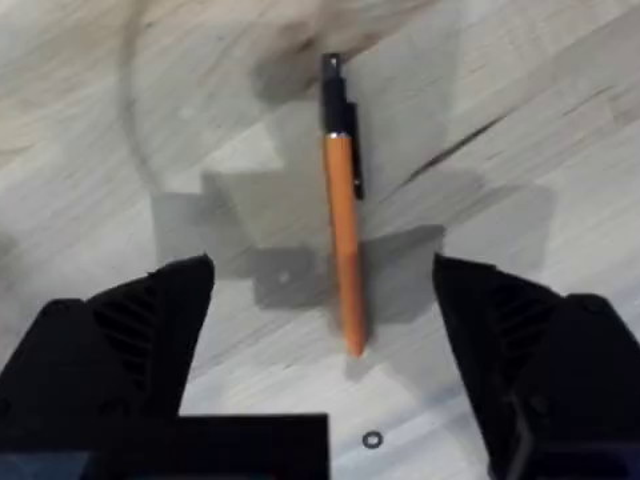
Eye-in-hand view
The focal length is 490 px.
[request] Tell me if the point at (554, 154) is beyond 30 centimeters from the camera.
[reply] No
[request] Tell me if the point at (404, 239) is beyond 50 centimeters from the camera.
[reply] No
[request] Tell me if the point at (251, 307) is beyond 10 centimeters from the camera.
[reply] Yes
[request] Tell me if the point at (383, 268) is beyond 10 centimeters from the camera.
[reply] Yes
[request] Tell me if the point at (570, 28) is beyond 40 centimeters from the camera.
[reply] No
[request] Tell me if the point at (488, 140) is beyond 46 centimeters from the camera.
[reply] No
